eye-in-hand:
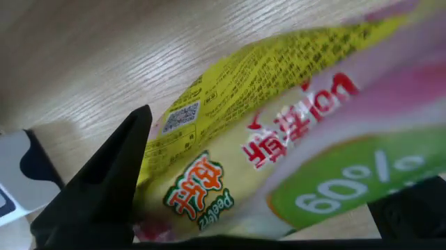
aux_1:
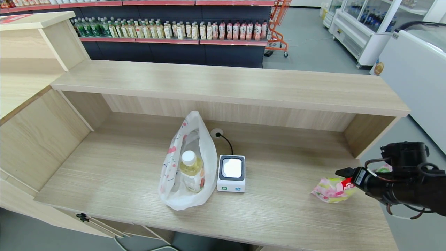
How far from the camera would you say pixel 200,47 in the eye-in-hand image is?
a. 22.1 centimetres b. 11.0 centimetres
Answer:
a
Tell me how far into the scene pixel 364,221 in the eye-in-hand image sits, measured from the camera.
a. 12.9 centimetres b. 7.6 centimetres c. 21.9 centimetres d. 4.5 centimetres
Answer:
c
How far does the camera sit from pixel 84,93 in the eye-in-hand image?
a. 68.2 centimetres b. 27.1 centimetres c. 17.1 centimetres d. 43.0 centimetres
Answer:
b
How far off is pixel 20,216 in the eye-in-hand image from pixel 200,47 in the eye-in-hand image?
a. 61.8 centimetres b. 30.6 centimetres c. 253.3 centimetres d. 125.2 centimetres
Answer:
b
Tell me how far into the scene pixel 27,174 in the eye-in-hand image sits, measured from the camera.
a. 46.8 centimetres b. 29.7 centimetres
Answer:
b
